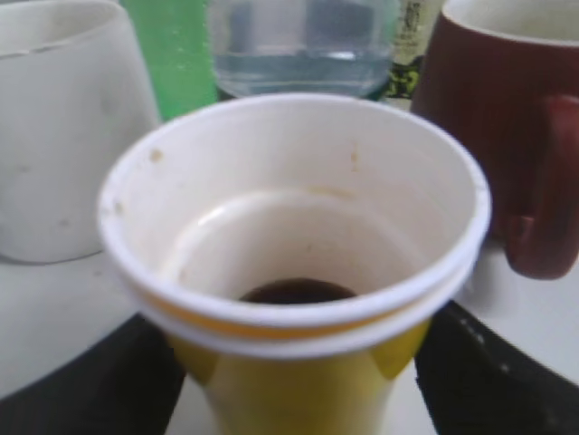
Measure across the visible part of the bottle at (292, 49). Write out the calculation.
Physical size ≈ 5.4 cm
Opposite edges: (212, 49), (393, 49)
Size in pixels = 393 - 212 = 181 px
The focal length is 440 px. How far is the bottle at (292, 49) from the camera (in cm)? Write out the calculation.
Distance = focal length × physical size / size in pixels = 440 × 5.4 / 181 = 13.1 cm
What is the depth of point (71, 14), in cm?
20.6
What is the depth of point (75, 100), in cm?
16.1
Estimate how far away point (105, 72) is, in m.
0.167
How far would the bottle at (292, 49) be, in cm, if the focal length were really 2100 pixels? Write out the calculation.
Distance = focal length × physical size / size in pixels = 2100 × 5.4 / 181 = 62.7 cm
